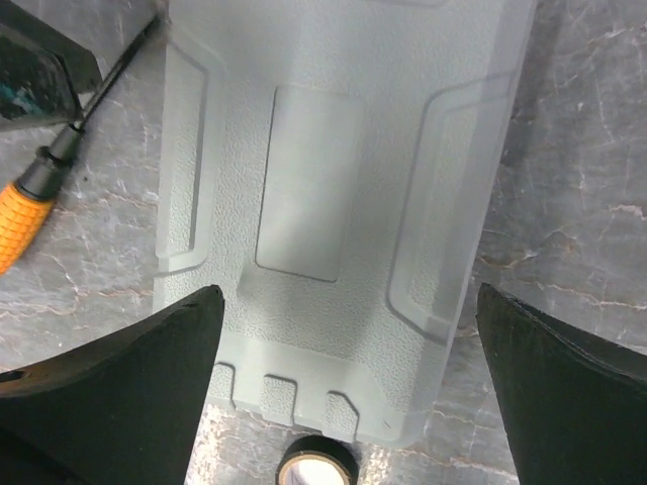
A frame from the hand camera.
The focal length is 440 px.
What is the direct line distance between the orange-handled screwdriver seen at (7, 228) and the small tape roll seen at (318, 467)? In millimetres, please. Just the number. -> 193
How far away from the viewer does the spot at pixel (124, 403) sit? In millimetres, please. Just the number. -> 89
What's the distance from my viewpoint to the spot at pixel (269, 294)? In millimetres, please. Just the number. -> 162
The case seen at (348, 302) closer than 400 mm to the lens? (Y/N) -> Y
